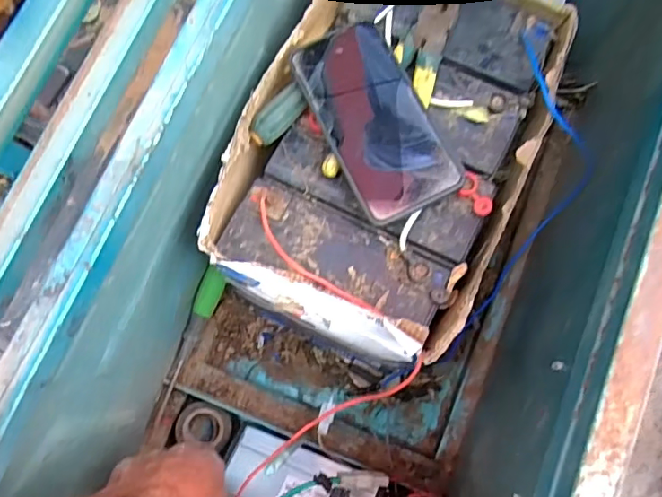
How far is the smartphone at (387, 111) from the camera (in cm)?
40.4
